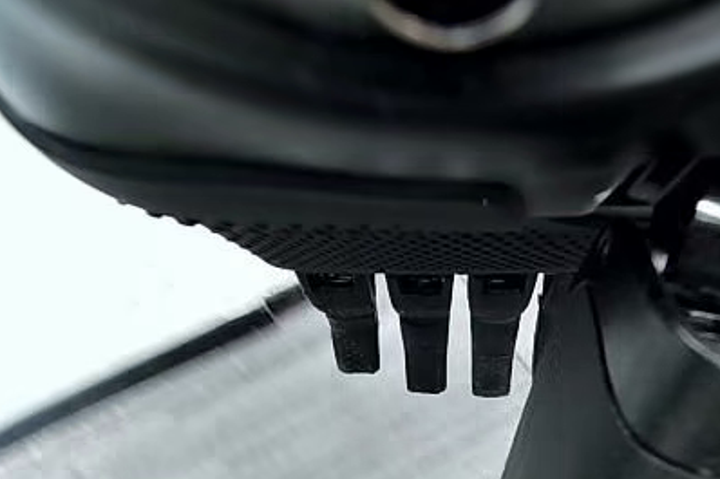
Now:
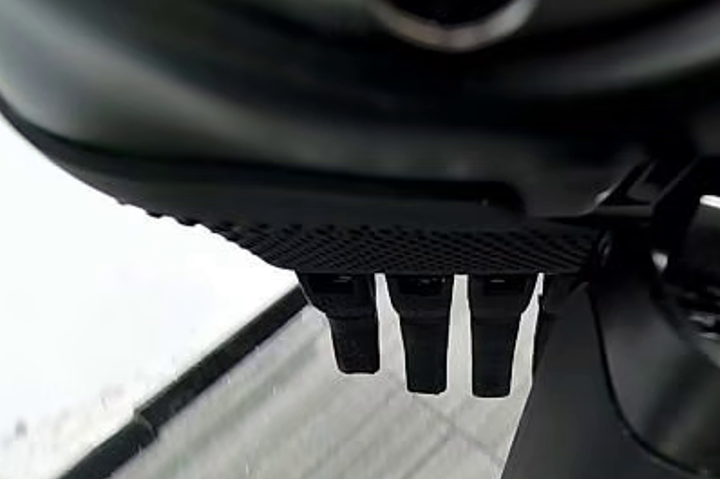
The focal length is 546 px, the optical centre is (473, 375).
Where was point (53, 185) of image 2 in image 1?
hidden
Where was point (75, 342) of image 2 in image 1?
hidden
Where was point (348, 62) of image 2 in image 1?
on the gripper
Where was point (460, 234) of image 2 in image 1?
on the gripper
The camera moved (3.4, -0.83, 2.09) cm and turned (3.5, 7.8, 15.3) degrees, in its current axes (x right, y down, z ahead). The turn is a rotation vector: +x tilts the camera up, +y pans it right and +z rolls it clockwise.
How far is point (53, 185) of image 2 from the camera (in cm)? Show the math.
Match in image 1: hidden, so can't triangulate
Depth ≈ 56.6 cm
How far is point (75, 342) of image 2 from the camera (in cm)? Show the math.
Match in image 1: hidden, so can't triangulate
Depth ≈ 66.3 cm
